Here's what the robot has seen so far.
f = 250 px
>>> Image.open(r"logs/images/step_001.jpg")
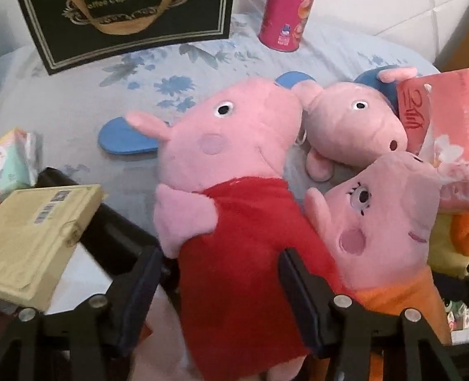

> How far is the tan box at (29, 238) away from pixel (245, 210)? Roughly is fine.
Pixel (245, 210) lies at a distance from the tan box at (29, 238) of about 13 centimetres.
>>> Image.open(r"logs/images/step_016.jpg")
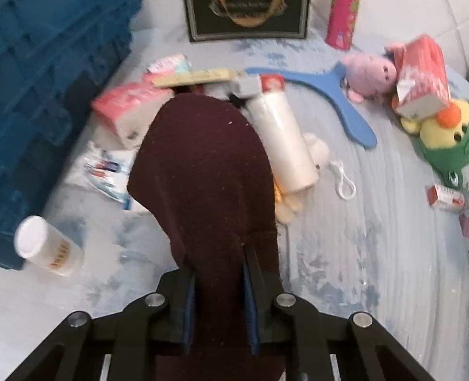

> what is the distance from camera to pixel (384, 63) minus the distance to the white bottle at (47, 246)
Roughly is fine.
Along the optical axis, pixel (384, 63) is offset behind the white bottle at (47, 246) by 12 centimetres.
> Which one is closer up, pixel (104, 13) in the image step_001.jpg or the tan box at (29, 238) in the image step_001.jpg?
Between pixel (104, 13) in the image step_001.jpg and the tan box at (29, 238) in the image step_001.jpg, the one that comes first in depth is the tan box at (29, 238) in the image step_001.jpg.
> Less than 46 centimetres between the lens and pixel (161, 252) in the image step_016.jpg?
Yes
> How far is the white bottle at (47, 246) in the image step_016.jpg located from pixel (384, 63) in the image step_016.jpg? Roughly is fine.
A straight line from the white bottle at (47, 246) in the image step_016.jpg to pixel (384, 63) in the image step_016.jpg would be 49 centimetres long.
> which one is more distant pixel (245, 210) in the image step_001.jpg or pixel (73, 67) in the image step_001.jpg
Checking pixel (245, 210) in the image step_001.jpg against pixel (73, 67) in the image step_001.jpg, the farther from the camera turns out to be pixel (73, 67) in the image step_001.jpg.
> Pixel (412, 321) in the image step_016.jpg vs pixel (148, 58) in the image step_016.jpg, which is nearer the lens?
Between pixel (412, 321) in the image step_016.jpg and pixel (148, 58) in the image step_016.jpg, the one more in the foreground is pixel (412, 321) in the image step_016.jpg.
